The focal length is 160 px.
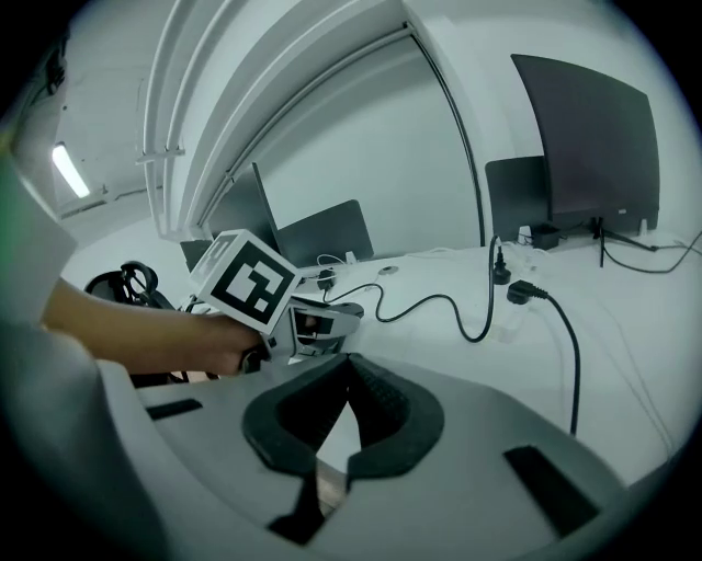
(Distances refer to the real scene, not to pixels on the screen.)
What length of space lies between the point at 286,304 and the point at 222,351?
0.244 feet

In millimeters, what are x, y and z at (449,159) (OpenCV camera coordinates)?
(419, -487, 557)

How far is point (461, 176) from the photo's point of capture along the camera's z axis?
1.858 feet

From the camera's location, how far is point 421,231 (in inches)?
30.02

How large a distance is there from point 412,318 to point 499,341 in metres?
0.150

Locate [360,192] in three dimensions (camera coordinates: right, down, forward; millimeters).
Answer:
(54, -433, 820)

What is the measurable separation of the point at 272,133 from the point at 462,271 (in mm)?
1372

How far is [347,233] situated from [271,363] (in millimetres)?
571

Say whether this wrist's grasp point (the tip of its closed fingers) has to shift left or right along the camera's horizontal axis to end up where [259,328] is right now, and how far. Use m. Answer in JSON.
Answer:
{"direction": "left", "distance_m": 0.065}

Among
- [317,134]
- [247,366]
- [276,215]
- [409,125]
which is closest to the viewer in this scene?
[247,366]

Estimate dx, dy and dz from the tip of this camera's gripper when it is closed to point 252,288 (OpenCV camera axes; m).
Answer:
(-0.068, -0.042, 0.011)

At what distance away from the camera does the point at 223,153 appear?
0.967 metres

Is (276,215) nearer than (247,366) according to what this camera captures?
No

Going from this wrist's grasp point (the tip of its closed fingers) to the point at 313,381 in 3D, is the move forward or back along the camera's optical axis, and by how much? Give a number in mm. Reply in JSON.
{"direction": "back", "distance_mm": 36}

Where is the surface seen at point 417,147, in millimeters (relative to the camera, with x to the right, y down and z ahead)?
(295, -558, 594)

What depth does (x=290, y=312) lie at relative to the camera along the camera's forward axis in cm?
14.0

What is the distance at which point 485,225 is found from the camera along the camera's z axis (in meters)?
0.596

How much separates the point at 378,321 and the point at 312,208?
36.19 inches

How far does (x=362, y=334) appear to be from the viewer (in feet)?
0.989

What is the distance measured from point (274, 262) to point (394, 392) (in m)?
0.124

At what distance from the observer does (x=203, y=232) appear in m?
2.348

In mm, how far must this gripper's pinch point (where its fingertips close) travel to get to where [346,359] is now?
11

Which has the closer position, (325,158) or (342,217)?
(342,217)

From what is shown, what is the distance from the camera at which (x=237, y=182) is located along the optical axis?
413 mm

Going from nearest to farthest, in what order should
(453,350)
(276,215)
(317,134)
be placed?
(453,350)
(317,134)
(276,215)

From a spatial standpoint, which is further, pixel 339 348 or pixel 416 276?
pixel 416 276

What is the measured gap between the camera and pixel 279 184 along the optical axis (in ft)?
3.474
